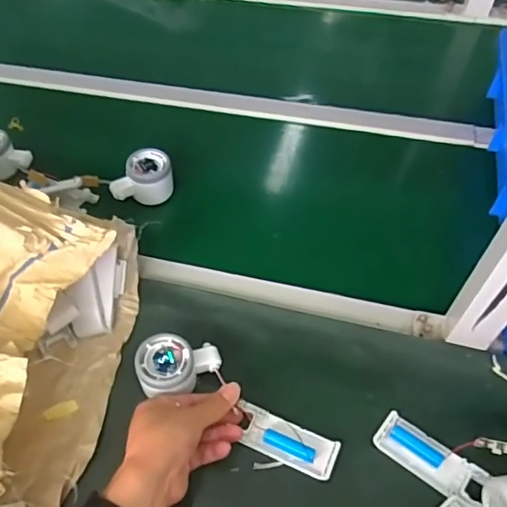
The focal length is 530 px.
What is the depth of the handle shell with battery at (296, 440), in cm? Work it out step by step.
Edges: (239, 405), (340, 449)
True size ≈ 10.6 cm
Apparent size = sqrt((340 - 239)^2 + (449 - 405)^2) = 110 px
Depth = focal length * true size / apparent size = 530 * 10.6 / 110 = 51.1 cm
